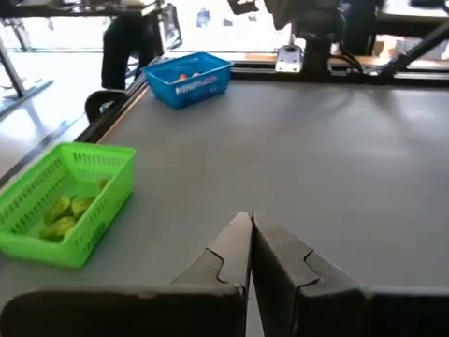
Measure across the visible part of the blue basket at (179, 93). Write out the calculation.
Physical size ≈ 15.6 cm
Edge pixels: (152, 90), (229, 69)
Apparent size = sqrt((229 - 152)^2 + (90 - 69)^2) = 80 px
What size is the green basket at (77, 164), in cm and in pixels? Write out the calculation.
Physical size ≈ 15.1 cm
Edge pixels: (16, 257), (92, 145)
Apparent size = sqrt((92 - 16)^2 + (257 - 145)^2) = 135 px
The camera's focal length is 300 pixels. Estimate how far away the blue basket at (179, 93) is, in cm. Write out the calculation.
Distance = focal length * physical size / apparent size = 300 * 15.6 / 80 = 58.5 cm
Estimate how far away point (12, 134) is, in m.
2.29
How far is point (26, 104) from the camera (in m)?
2.68
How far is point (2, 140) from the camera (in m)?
2.22
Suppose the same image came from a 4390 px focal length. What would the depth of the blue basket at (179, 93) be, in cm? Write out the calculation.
Distance = focal length * physical size / apparent size = 4390 * 15.6 / 80 = 856.0 cm
